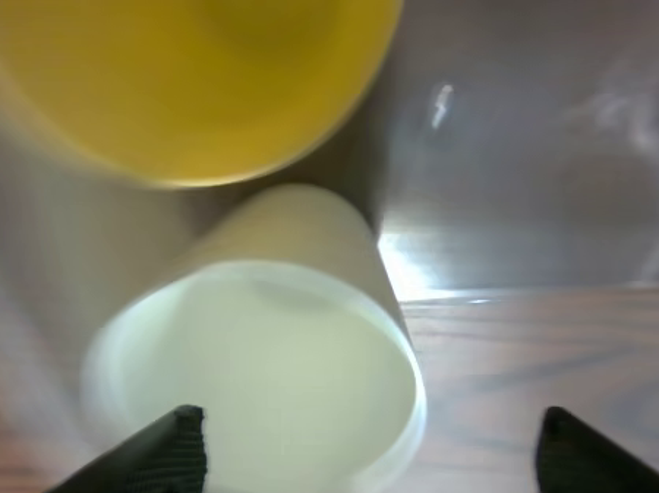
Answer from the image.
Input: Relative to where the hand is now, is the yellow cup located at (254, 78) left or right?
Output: Left, as far as I can tell.
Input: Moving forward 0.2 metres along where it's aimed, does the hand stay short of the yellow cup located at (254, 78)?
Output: No
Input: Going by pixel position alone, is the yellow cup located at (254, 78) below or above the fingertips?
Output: The yellow cup located at (254, 78) appears above the fingertips in the 2D image.
